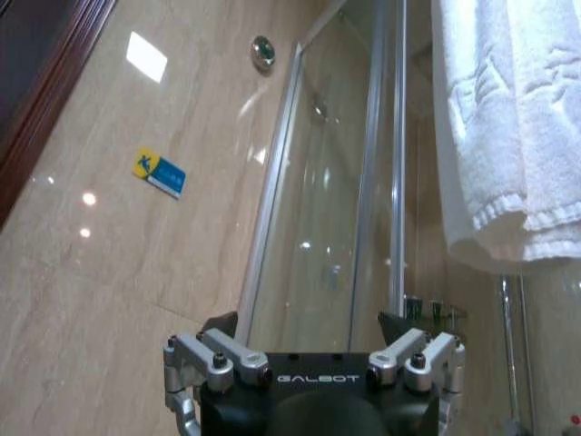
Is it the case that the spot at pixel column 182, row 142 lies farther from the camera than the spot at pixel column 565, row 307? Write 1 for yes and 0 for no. 0
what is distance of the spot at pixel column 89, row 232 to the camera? The picture puts the spot at pixel column 89, row 232 at a depth of 0.648 metres.
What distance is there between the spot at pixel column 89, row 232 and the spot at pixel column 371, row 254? The straight-line distance between the spot at pixel column 89, row 232 and the spot at pixel column 371, row 254 is 0.607 metres.
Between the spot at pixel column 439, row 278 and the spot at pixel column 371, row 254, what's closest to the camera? Of the spot at pixel column 439, row 278 and the spot at pixel column 371, row 254, nearest the camera position is the spot at pixel column 371, row 254.
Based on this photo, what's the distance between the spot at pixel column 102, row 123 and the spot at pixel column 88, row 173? Between the spot at pixel column 102, row 123 and the spot at pixel column 88, row 173, the distance is 0.101 metres.
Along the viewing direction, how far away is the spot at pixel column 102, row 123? From the viewpoint of this photo, the spot at pixel column 102, row 123 is 0.703 metres away.
